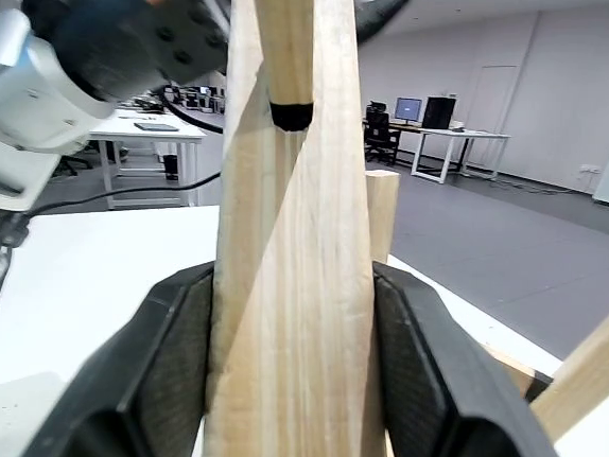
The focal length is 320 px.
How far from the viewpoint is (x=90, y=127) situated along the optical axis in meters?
0.176

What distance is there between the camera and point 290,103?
0.289 feet

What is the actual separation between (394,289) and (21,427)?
357mm

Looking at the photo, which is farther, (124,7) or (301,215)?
(124,7)

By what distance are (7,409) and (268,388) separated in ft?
1.143

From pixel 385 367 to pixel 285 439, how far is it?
1.11 inches

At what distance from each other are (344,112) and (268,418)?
0.085 metres

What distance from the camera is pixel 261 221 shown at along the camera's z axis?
0.283ft

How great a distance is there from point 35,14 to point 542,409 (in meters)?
0.317

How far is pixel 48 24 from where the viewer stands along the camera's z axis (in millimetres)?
146

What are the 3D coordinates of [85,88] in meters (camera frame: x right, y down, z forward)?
(-0.107, -0.069, 0.160)

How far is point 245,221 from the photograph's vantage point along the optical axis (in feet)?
0.284

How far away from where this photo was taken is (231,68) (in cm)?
10.3

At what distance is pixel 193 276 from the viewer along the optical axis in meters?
0.079

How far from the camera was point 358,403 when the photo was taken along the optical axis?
0.073 metres

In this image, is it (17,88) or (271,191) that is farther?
(17,88)

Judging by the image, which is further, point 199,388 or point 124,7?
point 124,7

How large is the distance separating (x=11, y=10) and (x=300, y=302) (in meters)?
0.190

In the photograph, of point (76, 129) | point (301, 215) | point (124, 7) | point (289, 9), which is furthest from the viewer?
point (76, 129)

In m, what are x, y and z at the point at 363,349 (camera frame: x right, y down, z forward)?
(0.014, 0.029, 0.077)

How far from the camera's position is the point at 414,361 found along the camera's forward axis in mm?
59

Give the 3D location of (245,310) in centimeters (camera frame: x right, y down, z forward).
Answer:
(-1.5, 2.0, 7.9)

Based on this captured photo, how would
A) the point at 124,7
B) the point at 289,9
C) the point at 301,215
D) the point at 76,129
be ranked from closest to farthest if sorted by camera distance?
1. the point at 289,9
2. the point at 301,215
3. the point at 124,7
4. the point at 76,129
